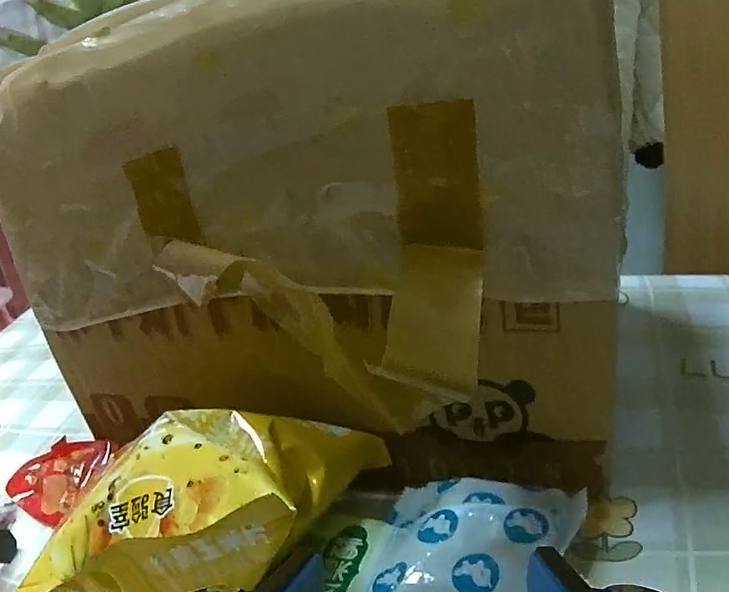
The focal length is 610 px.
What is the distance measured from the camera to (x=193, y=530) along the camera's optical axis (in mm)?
184

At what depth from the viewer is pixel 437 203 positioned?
0.213m

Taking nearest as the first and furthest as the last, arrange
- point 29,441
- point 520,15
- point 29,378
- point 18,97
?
point 520,15, point 18,97, point 29,441, point 29,378

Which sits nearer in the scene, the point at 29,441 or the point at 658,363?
the point at 658,363

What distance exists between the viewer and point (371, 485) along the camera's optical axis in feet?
0.935

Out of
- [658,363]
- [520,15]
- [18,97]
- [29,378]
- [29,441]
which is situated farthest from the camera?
[29,378]

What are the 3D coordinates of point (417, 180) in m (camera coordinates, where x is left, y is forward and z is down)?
(-0.017, 0.211, -0.040)

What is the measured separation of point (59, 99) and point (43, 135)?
2.2cm

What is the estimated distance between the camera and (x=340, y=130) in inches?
8.32

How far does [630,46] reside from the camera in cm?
68.4

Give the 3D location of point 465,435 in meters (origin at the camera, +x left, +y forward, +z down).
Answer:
(-0.042, 0.256, 0.058)

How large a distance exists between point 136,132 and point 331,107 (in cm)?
8.6

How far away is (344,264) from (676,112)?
0.470 metres

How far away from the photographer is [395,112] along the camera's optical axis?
20.2 centimetres

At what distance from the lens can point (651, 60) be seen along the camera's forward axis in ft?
2.256

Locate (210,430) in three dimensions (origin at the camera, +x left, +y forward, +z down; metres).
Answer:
(0.060, 0.231, 0.050)

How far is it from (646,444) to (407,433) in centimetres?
12.1

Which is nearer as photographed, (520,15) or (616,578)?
(520,15)

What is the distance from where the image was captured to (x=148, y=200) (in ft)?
0.828

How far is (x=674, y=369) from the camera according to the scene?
331 millimetres

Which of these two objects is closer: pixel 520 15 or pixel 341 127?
pixel 520 15

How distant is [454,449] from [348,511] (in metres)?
0.054

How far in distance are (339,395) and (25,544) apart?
21.8 cm
